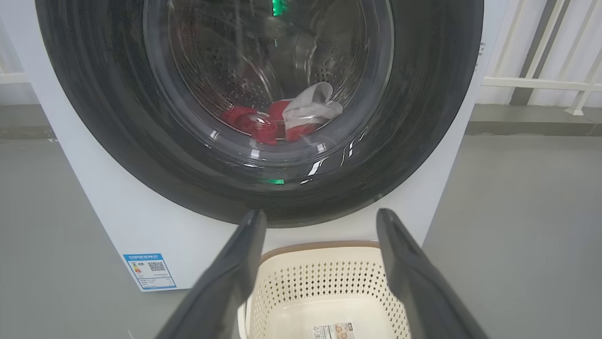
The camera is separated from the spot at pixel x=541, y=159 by 116.4 cm.
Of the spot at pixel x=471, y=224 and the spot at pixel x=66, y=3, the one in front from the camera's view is the spot at pixel x=66, y=3.
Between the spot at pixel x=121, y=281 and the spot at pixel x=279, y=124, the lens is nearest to the spot at pixel x=279, y=124.
